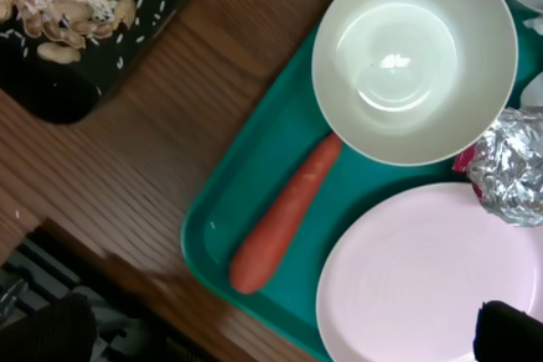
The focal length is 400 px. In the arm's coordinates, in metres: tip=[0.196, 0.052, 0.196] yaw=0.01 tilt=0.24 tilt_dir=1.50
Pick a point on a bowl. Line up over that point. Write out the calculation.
Bowl: at (415, 56)
Where the gripper would land: (280, 159)
Error right in the picture: about 0.091 m
Error up in the picture: about 0.073 m
Picture right, in the arm's axes = (cos(yaw), sin(yaw)) = (cos(0.01), sin(0.01)) = (1.000, 0.010)
Picture up, in the arm's axes = (-sin(yaw), cos(yaw)) = (-0.010, 1.000)
Move = error right * picture right + error up * picture up = 0.091 * (1.000, 0.010) + 0.073 * (-0.010, 1.000) = (0.090, 0.074) m
New position = tip + move = (0.196, 0.052) + (0.090, 0.074) = (0.286, 0.126) m
Length of the move = sqrt(0.090^2 + 0.074^2) = 0.117 m
Already lined up (within 0.02 m)? 0.117 >= 0.02, so no
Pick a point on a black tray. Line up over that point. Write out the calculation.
Black tray: at (136, 36)
Where the gripper would land: (280, 159)
Error right in the picture: about -0.097 m
Error up in the picture: about 0.084 m
Picture right, in the arm's axes = (cos(yaw), sin(yaw)) = (cos(0.01), sin(0.01)) = (1.000, 0.010)
Picture up, in the arm's axes = (-sin(yaw), cos(yaw)) = (-0.010, 1.000)
Move = error right * picture right + error up * picture up = -0.097 * (1.000, 0.010) + 0.084 * (-0.010, 1.000) = (-0.098, 0.083) m
New position = tip + move = (0.196, 0.052) + (-0.098, 0.083) = (0.098, 0.135) m
Length of the move = sqrt((-0.098)^2 + 0.083^2) = 0.128 m
Already lined up (within 0.02 m)? 0.128 >= 0.02, so no
